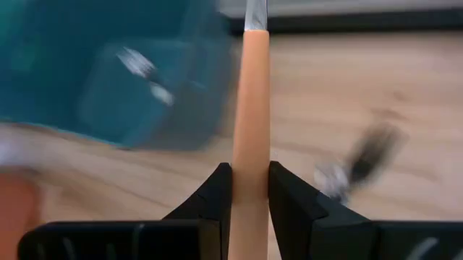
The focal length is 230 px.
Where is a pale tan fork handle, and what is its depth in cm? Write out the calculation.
Location: (251, 141)
Endpoints: (234, 144), (269, 145)
Size in pixels = √((269 - 234)² + (145 - 144)²) = 35 px
True size ≈ 1.5 cm
Distance = focal length × true size / size in pixels = 230 × 1.5 / 35 = 9.9 cm
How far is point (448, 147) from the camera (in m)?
0.192
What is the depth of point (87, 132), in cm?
35.1
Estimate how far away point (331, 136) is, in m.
0.229
